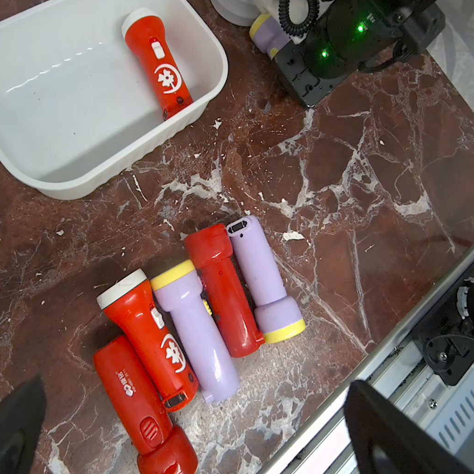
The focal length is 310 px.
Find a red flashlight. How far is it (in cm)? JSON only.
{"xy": [209, 245], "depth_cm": 30.4}
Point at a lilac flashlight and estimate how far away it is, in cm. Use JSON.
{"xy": [277, 312], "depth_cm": 30.2}
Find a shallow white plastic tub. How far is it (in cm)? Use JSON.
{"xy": [52, 91], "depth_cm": 34.6}
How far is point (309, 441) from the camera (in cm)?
31.7
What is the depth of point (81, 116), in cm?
34.8
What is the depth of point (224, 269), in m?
0.307
